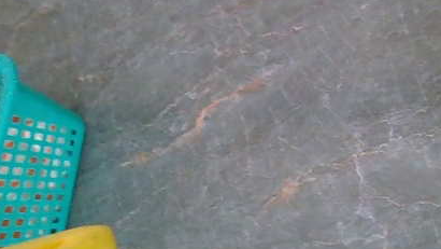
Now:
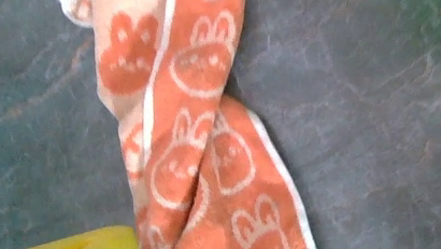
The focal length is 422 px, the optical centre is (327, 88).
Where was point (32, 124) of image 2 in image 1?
[155, 173]
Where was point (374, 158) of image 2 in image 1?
out of view
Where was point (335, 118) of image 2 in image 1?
out of view
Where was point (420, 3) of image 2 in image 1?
out of view
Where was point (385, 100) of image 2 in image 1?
out of view
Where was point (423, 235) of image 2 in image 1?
out of view
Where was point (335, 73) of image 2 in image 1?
out of view
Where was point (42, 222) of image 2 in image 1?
out of view
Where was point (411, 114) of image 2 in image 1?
out of view
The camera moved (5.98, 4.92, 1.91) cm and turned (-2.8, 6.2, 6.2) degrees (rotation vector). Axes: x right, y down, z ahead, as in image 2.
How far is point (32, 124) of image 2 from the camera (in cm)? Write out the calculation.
In image 1: (155, 173)
Lens distortion: small
Without the rotation = (155, 173) rotated by (2.8, -6.2, -6.2) degrees = (111, 177)
Disparity in x = 111 - 32 = 79 px
Pixels from centre = 111 - 327 = -216 px
Depth = (focal length × move right - pixels from centre × move ahead) / disparity = (422 × 5.98 - (-216) × 1.91) / 79 = (2523.56 - (-412.56)) / 79 = 2936.12 / 79 = 37.2 cm
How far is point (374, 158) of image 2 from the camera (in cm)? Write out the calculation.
In image 1: out of view, so can't triangulate
Depth by eye ≈ 27.3 cm
